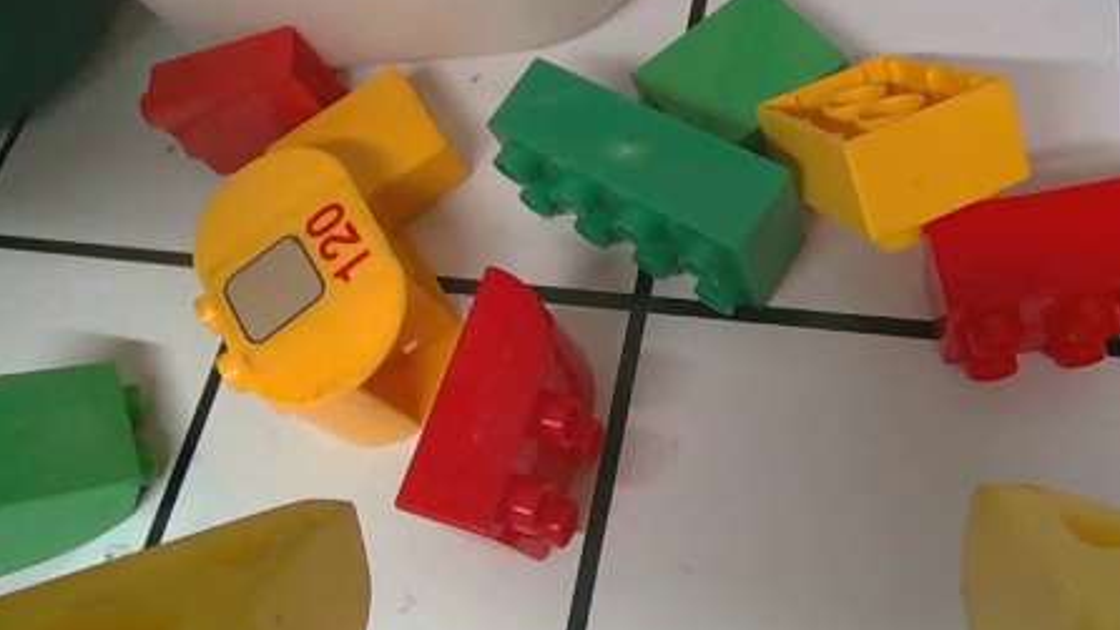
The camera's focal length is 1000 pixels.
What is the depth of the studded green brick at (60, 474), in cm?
21.5
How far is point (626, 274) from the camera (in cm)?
22.0
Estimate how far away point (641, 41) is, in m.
0.250
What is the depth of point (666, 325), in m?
0.212
